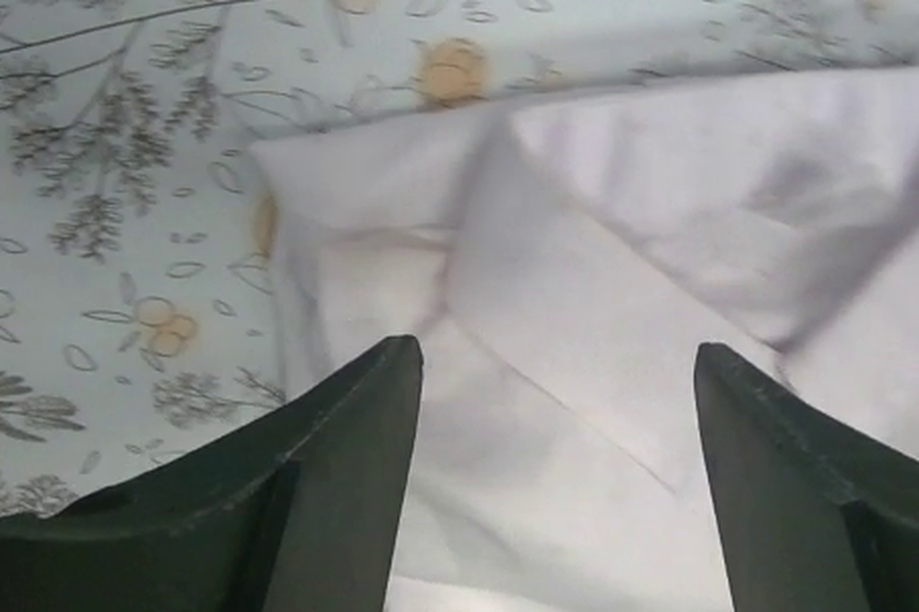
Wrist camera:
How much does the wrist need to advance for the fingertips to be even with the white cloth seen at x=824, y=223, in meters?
0.081 meters forward.
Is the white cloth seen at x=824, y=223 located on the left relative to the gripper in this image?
no
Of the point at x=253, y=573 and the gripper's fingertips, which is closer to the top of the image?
The gripper's fingertips.
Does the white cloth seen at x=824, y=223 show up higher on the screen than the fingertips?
Yes.
